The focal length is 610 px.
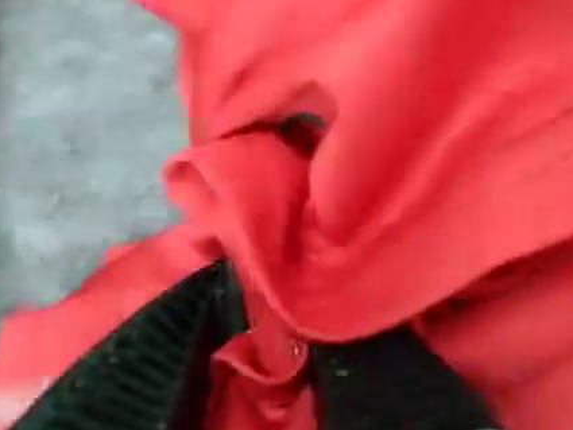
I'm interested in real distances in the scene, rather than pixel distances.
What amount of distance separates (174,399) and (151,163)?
0.077 meters

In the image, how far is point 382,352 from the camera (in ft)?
0.334

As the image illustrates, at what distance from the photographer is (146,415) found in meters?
0.088

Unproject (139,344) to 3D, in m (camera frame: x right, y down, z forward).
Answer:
(-0.024, 0.021, 0.103)

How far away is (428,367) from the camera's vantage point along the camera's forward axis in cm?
9.8

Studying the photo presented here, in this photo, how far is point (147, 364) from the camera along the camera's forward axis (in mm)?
99

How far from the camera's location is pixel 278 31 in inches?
4.66

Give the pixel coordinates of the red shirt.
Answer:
(472, 61)

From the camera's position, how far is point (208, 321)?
0.115m

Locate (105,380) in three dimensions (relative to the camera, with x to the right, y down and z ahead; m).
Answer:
(-0.027, 0.025, 0.095)

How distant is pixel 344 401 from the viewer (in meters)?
0.091

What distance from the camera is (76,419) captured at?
0.087 m
